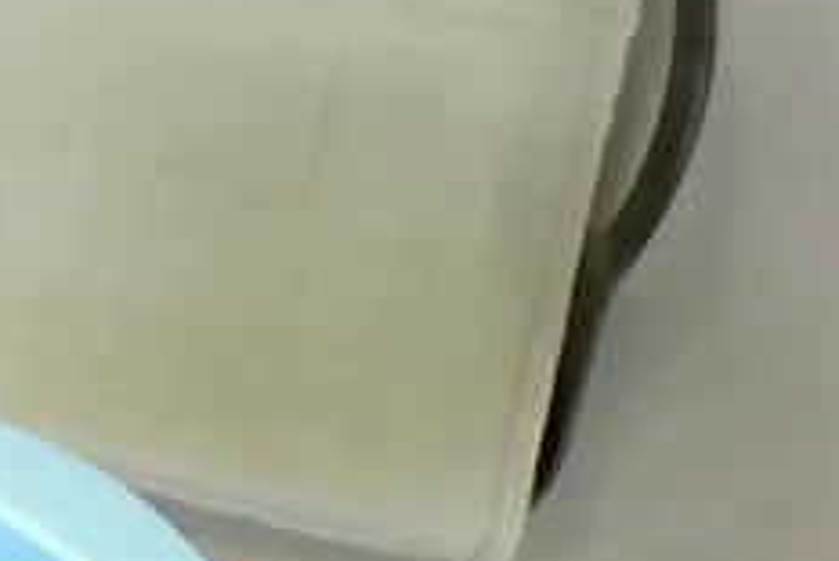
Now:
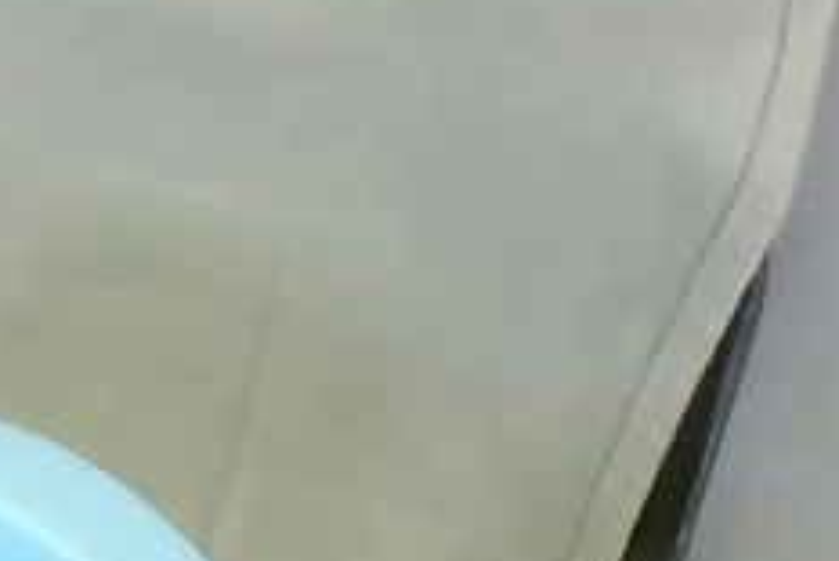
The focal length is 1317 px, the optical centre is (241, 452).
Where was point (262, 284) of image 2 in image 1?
out of view
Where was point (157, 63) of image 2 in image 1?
out of view
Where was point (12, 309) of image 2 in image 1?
out of view
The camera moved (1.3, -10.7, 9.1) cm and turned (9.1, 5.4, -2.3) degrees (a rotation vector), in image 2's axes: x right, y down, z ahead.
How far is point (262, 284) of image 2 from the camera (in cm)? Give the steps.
In image 1: out of view, so can't triangulate
Depth by eye ≈ 27.4 cm
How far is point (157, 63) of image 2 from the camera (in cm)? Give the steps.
In image 1: out of view, so can't triangulate
Depth by eye ≈ 26.9 cm
